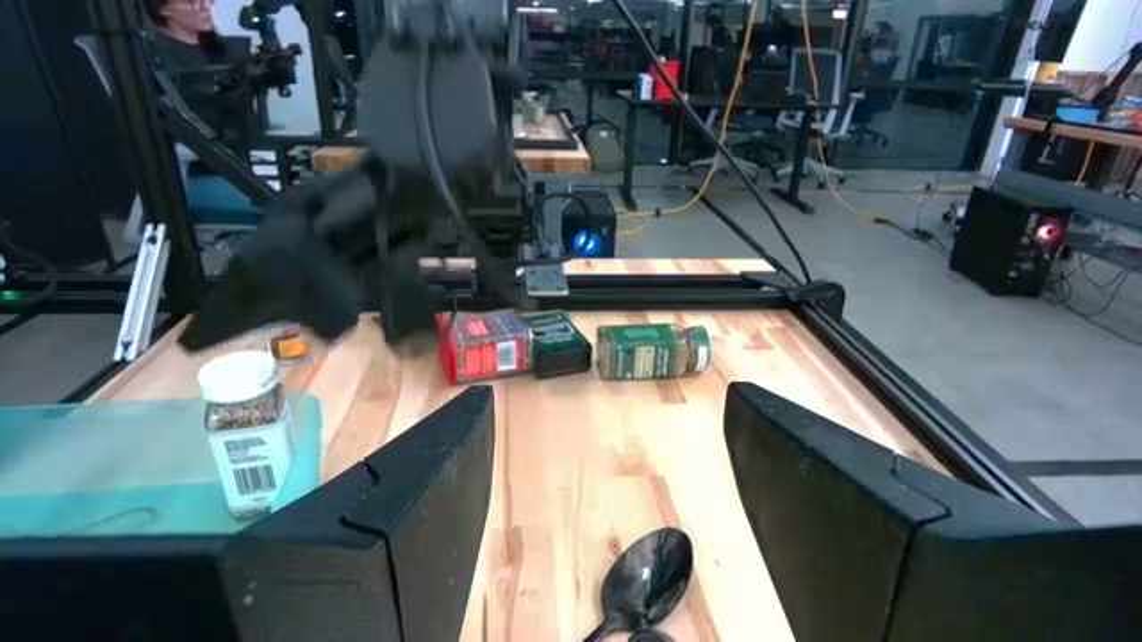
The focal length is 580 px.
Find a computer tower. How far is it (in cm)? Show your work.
Position in the image: (1012, 225)
Edges: (993, 292), (1022, 195)
Span in the image = sqrt((1022 - 993)**2 + (292 - 195)**2) = 101 px
Actual span ~ 47.8 cm
Distance = focal length * actual span / span in the image = 580 * 47.8 / 101 = 274.5 cm
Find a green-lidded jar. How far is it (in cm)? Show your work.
Position in the image: (655, 350)
Edges: (598, 352), (709, 352)
Span in the image = 709 - 598 = 111 px
Actual span ~ 11.2 cm
Distance = focal length * actual span / span in the image = 580 * 11.2 / 111 = 58.5 cm
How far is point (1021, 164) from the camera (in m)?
3.164
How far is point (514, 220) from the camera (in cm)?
64.3
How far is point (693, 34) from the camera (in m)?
4.040
